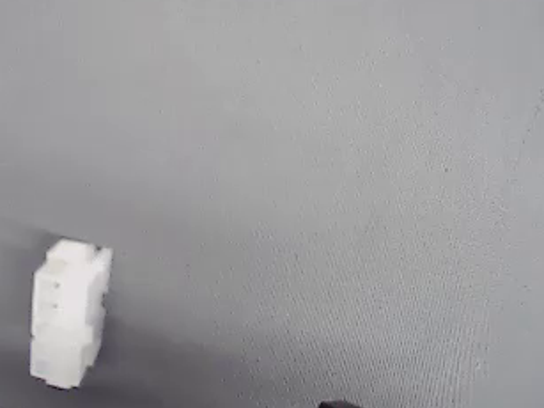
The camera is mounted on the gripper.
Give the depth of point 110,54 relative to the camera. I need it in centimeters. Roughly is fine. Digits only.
10
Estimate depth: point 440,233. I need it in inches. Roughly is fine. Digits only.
5
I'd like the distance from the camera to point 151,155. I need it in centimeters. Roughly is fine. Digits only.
10
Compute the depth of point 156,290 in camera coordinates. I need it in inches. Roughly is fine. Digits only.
4
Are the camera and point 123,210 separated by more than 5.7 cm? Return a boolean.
true
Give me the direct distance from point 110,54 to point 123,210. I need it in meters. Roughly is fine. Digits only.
0.03
